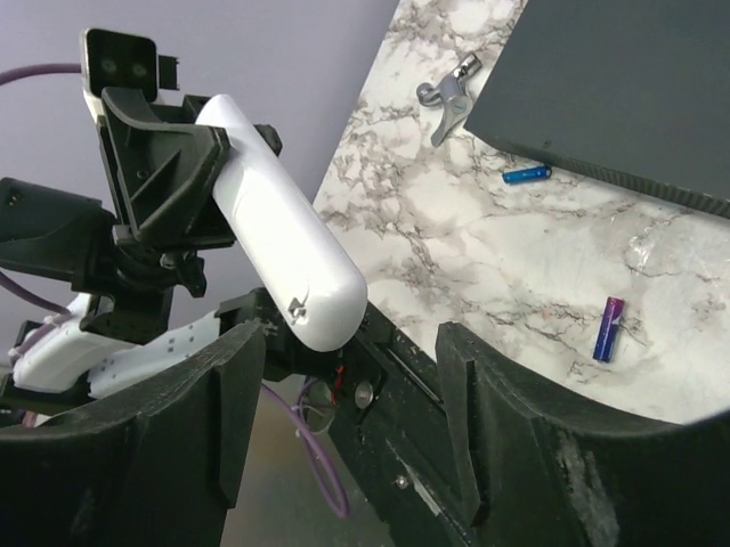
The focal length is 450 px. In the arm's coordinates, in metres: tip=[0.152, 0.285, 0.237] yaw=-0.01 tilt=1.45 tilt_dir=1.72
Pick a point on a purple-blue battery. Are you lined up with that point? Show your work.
Purple-blue battery: pixel (614, 304)
Spot straight below the gripper: (649, 415)
Offset right in the image ≈ 0.003 m
Offset up in the image ≈ 0.070 m
Image right, in the arm's axes = (cos(yaw), sin(yaw)) = (cos(-0.01), sin(-0.01)) = (1.000, -0.010)
Image up, in the arm's axes = (-sin(yaw), cos(yaw)) = (0.010, 1.000)
Move = offset right * image right + offset up * image up = 0.003 * (1.000, -0.010) + 0.070 * (0.010, 1.000) = (0.004, 0.070) m
New position = tip + move = (0.152, 0.285) + (0.004, 0.070) = (0.156, 0.355) m
Distance to move = sqrt(0.004^2 + 0.070^2) = 0.070 m
Lined up (within 0.02 m)? 0.070 >= 0.02, so no
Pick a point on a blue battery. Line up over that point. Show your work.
Blue battery: pixel (536, 173)
Spot straight below the gripper: (649, 415)
Offset right in the image ≈ -0.024 m
Offset up in the image ≈ 0.199 m
Image right, in the arm's axes = (cos(yaw), sin(yaw)) = (cos(-0.01), sin(-0.01)) = (1.000, -0.010)
Image up, in the arm's axes = (-sin(yaw), cos(yaw)) = (0.010, 1.000)
Move = offset right * image right + offset up * image up = -0.024 * (1.000, -0.010) + 0.199 * (0.010, 1.000) = (-0.022, 0.199) m
New position = tip + move = (0.152, 0.285) + (-0.022, 0.199) = (0.130, 0.484) m
Distance to move = sqrt((-0.022)^2 + 0.199^2) = 0.200 m
Lined up before the move (within 0.02 m)? 0.200 >= 0.02, so no
